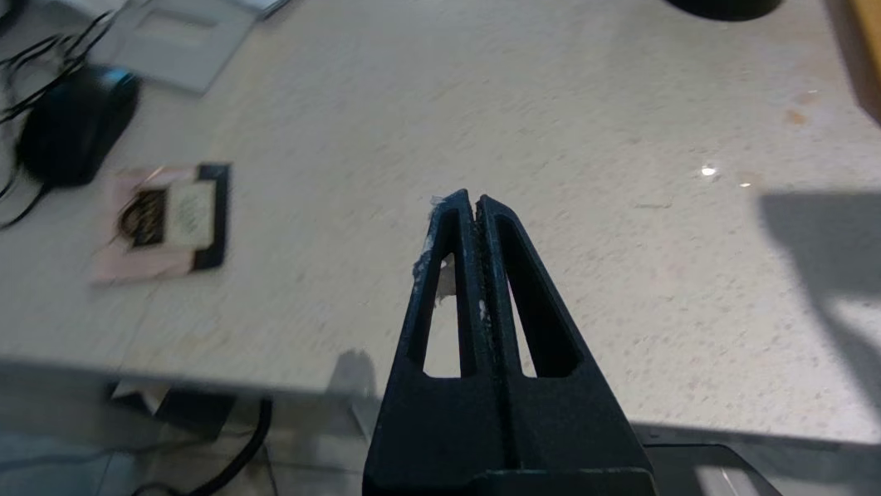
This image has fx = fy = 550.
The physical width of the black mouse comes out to 64 millimeters.
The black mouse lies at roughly 397 millimeters from the camera.
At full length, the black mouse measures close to 104 millimeters.
